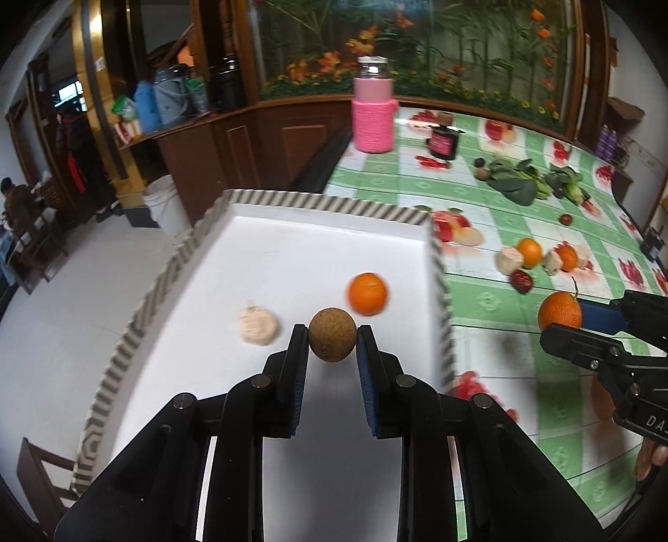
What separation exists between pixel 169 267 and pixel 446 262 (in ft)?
0.85

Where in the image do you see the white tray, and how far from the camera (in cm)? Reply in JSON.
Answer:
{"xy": [334, 234], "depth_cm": 26.7}

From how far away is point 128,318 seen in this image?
1.13 metres

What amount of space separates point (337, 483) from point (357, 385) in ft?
0.23

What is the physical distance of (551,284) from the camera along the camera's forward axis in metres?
0.21

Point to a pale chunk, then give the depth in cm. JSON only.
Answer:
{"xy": [259, 326], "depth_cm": 17.6}

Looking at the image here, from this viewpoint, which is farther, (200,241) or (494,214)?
(494,214)

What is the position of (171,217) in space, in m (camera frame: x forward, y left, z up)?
(1.513, 1.103, 0.379)

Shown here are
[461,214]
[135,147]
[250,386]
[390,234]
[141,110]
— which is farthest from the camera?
[135,147]

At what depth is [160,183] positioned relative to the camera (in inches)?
57.28

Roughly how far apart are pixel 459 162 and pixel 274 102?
106.9cm

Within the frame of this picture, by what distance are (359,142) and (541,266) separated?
372 mm

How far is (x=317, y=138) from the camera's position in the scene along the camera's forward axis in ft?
3.99

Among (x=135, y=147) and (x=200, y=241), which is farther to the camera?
(x=135, y=147)

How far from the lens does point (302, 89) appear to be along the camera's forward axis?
1.05m

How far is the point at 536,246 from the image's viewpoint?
217 millimetres

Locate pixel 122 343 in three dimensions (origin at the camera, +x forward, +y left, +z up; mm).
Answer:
(134, 148, -51)

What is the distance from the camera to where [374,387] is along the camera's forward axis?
7.8cm

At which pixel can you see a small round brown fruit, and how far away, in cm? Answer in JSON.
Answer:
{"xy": [333, 334], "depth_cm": 11.0}

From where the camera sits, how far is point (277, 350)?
18.1 cm
